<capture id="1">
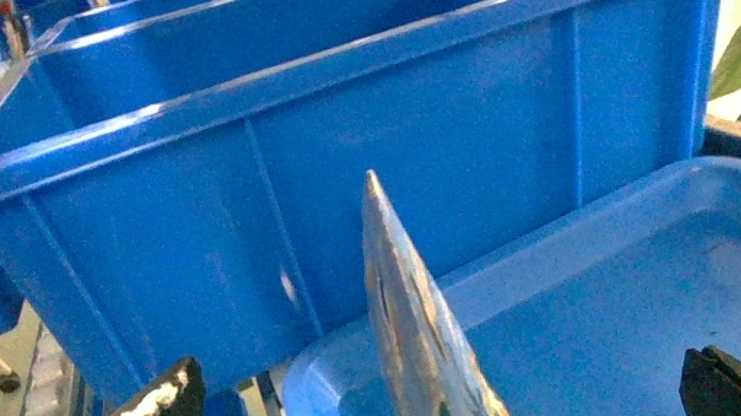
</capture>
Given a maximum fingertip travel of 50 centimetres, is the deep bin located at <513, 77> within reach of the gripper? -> Yep.
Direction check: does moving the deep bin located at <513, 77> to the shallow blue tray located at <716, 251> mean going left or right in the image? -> Right.
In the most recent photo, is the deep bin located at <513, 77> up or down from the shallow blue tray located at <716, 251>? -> Up.
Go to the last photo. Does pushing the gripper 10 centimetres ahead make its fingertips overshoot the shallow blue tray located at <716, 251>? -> Nope.
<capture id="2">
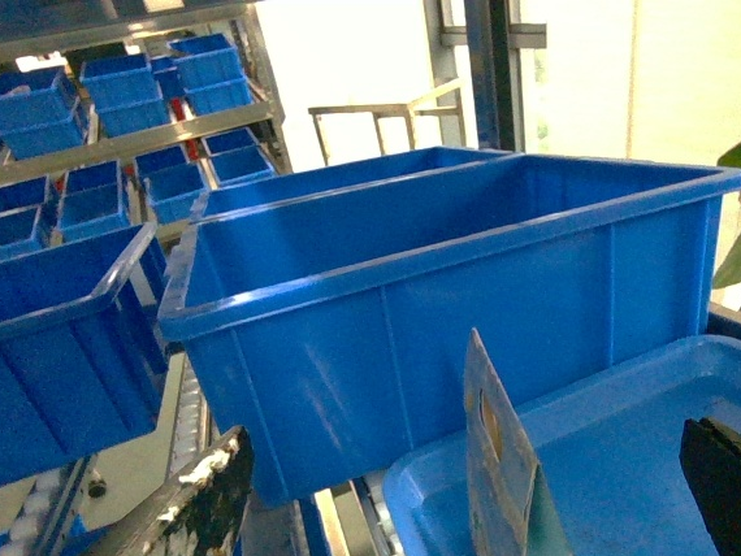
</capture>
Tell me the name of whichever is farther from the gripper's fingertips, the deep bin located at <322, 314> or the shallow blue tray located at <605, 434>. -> The shallow blue tray.
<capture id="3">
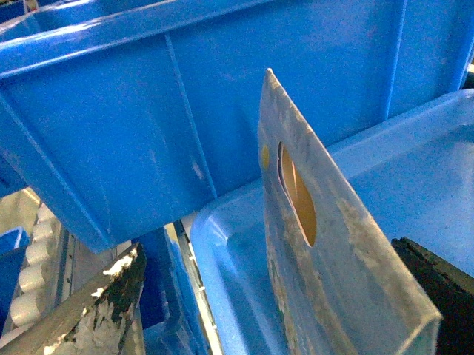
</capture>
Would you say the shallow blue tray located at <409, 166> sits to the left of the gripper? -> Nope.
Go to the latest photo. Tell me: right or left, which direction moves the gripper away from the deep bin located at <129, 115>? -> Right.
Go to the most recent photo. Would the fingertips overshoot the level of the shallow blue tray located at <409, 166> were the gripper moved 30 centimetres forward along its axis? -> Yep.
